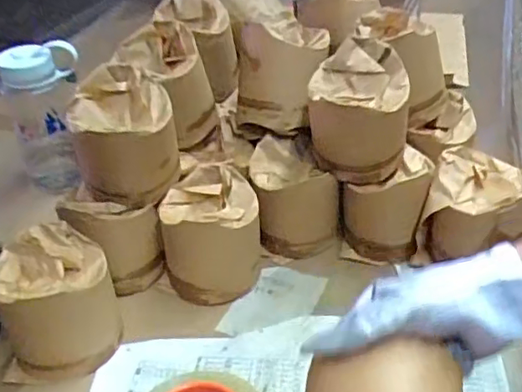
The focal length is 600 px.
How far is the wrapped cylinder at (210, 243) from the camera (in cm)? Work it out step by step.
Edges: (210, 164), (210, 305)
Actual size ≈ 15.4 cm
Size in pixels = 305 − 164 = 141 px
Depth = focal length × actual size / size in pixels = 600 × 15.4 / 141 = 65.5 cm
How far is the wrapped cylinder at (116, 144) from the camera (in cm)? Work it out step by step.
Edges: (128, 64), (128, 207)
Actual size ≈ 14.9 cm
Size in pixels = 207 − 64 = 143 px
Depth = focal length × actual size / size in pixels = 600 × 14.9 / 143 = 62.5 cm
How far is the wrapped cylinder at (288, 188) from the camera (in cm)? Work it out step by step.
Edges: (299, 134), (299, 258)
Actual size ≈ 14.4 cm
Size in pixels = 258 − 134 = 124 px
Depth = focal length × actual size / size in pixels = 600 × 14.4 / 124 = 69.7 cm
